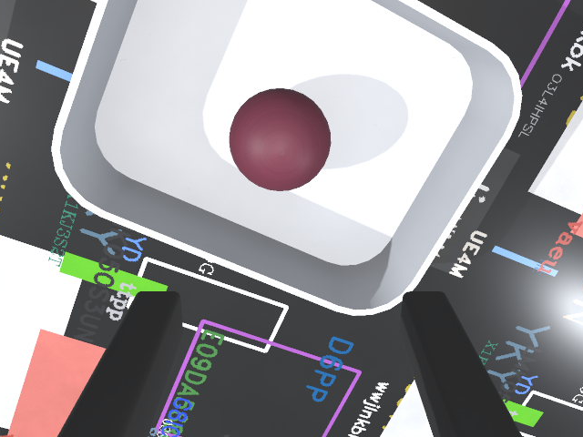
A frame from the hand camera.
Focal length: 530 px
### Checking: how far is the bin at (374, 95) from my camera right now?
approximately 0.347 m

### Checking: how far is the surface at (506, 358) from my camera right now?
approximately 0.433 m

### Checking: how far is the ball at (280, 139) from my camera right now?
approximately 0.293 m

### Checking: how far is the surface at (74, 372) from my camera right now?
approximately 0.417 m

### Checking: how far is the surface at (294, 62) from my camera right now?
approximately 0.337 m

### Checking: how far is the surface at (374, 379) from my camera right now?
approximately 0.434 m

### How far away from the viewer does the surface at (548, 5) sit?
approximately 0.334 m

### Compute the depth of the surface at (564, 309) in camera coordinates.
approximately 0.418 m

